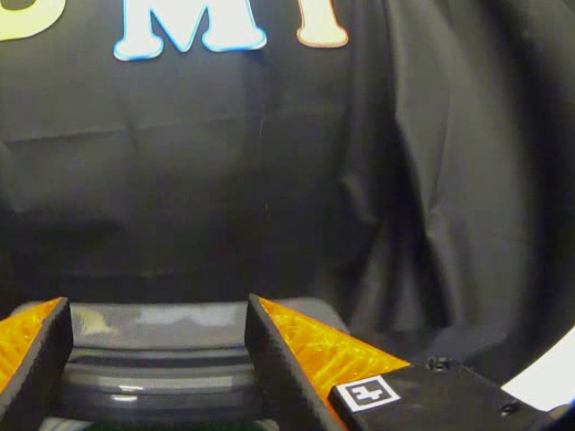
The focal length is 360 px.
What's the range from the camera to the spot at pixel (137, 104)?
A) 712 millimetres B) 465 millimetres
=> A
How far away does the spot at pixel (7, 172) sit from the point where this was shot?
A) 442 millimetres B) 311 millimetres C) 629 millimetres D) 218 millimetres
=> C
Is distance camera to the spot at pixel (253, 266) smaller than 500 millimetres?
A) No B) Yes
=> A
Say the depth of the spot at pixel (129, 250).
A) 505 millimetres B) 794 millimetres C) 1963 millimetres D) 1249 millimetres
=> B
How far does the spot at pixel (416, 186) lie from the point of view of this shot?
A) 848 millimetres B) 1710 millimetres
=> A
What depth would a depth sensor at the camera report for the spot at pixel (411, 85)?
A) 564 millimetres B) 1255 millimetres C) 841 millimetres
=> C
